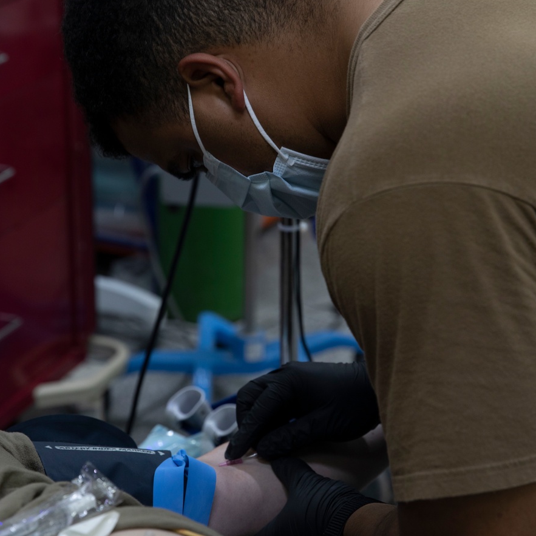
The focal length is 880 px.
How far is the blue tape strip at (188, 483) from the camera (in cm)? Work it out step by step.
Edge pixels: (154, 473), (214, 495)
Real size ≈ 7.7 cm
Size in the image = √((214 − 154)² + (495 − 473)²) = 64 px
Distance = focal length × real size ÷ size in the image = 880 × 7.7 ÷ 64 = 105.9 cm
